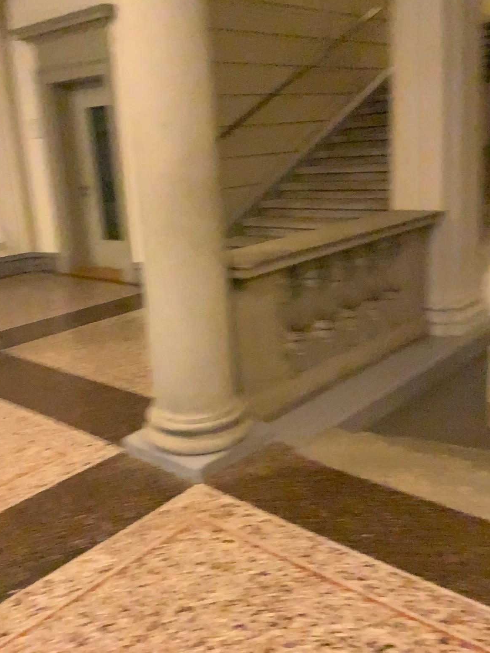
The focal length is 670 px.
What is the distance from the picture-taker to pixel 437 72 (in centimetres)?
438

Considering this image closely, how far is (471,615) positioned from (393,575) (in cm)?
28

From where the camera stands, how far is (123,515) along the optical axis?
2.73 metres

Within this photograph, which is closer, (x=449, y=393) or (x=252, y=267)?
(x=252, y=267)

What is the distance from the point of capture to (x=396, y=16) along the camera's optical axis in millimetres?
4406

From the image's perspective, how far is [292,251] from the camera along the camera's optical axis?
12.0 ft

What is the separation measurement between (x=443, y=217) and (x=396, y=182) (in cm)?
41

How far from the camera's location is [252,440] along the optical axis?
10.8 feet

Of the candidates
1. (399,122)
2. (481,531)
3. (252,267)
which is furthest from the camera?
(399,122)

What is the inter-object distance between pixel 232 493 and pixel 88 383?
1.70 metres

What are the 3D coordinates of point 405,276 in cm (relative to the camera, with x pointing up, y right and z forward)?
(35, 114, 473)

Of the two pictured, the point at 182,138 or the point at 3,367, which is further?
the point at 3,367

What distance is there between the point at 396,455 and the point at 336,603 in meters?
1.01

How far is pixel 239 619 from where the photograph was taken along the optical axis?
2124 mm

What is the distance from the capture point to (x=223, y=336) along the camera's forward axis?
332 cm

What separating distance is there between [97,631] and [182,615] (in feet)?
0.87

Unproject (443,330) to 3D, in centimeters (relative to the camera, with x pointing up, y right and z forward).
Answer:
(-3, 144, 485)

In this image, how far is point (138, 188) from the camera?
2.80 m

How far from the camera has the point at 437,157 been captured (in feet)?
14.8

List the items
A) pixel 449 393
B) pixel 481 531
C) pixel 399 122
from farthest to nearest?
pixel 449 393, pixel 399 122, pixel 481 531

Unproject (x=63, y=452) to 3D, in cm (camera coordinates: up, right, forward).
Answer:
(-62, -90, 331)

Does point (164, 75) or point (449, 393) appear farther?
point (449, 393)

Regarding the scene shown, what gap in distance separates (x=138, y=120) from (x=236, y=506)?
163 centimetres
